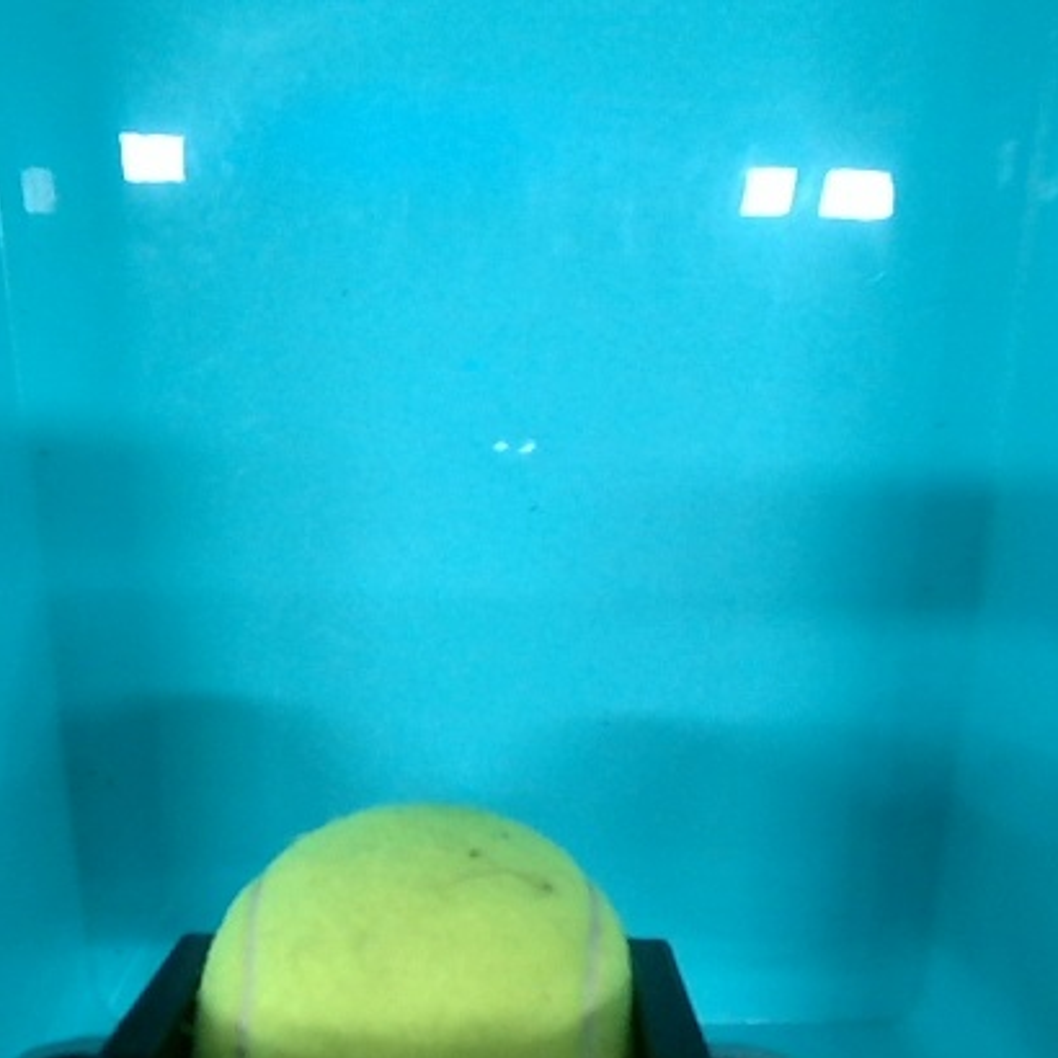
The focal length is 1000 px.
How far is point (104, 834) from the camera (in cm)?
25.6
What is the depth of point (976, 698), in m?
0.24
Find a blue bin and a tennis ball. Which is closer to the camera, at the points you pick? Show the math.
Blue bin: at (716, 439), depth ≈ 23.6 cm
Tennis ball: at (414, 1033), depth ≈ 12.9 cm
Compare the depths: 12.9 < 23.6
Closer: tennis ball
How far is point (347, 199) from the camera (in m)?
0.22
